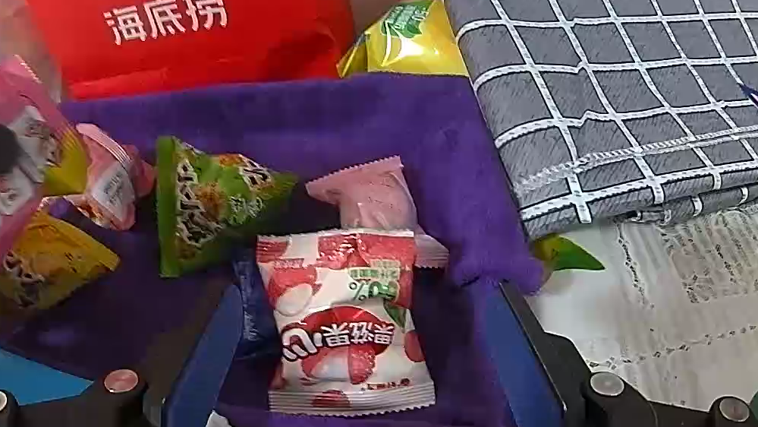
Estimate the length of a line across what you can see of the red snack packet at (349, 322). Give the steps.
Real size ≈ 5.1 cm
Endpoints: (278, 328), (411, 317)
Apparent size = sqrt((411 - 278)^2 + (328 - 317)^2) = 133 px
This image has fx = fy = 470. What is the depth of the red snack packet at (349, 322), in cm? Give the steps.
Depth = focal length * real size / apparent size = 470 * 5.1 / 133 = 18.0 cm
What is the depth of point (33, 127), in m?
0.154
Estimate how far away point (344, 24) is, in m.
0.320
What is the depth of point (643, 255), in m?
0.208
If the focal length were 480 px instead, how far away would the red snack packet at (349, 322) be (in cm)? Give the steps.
Depth = focal length * real size / apparent size = 480 * 5.1 / 133 = 18.4 cm
